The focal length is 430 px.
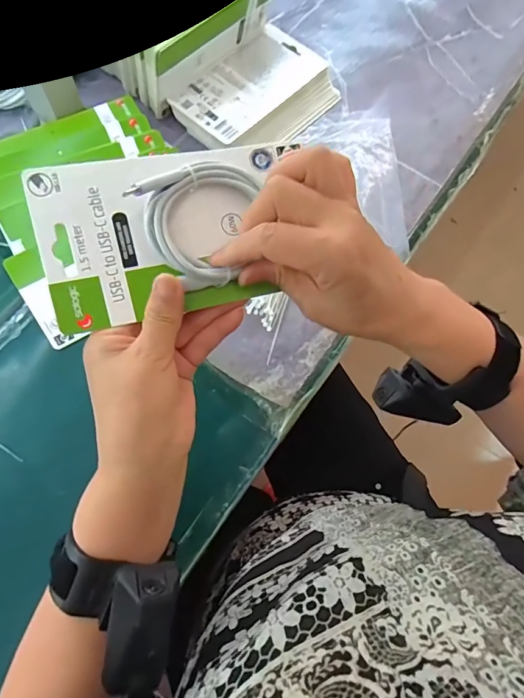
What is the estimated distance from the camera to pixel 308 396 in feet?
1.431

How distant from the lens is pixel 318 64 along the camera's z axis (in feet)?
1.755

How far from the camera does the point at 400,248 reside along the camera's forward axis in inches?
18.07

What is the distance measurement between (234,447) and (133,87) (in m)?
0.446

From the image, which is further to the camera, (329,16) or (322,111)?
(329,16)

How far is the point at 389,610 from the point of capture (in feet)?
0.705

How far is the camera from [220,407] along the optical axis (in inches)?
16.73

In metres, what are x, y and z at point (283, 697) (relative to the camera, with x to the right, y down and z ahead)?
(0.009, 0.150, 0.184)

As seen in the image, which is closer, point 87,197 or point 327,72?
point 87,197

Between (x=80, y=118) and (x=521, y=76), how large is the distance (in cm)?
58.2

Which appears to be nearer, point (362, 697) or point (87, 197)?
point (362, 697)

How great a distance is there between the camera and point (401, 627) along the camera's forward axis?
0.673ft

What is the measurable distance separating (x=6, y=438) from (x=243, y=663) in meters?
0.311

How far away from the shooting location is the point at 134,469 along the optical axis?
240 millimetres

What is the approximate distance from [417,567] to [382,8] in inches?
28.86

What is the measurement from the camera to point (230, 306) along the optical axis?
283mm

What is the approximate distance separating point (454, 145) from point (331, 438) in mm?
420

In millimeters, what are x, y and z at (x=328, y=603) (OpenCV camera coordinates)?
(35, 133, 224)

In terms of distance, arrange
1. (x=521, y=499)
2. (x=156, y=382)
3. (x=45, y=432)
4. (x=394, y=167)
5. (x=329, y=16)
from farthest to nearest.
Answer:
(x=329, y=16) → (x=394, y=167) → (x=45, y=432) → (x=521, y=499) → (x=156, y=382)

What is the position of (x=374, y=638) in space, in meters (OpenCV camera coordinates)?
(0.054, 0.139, 0.206)

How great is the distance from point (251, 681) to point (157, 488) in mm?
106

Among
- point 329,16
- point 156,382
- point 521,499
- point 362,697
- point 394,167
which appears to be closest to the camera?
point 362,697

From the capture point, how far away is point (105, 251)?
10.36 inches
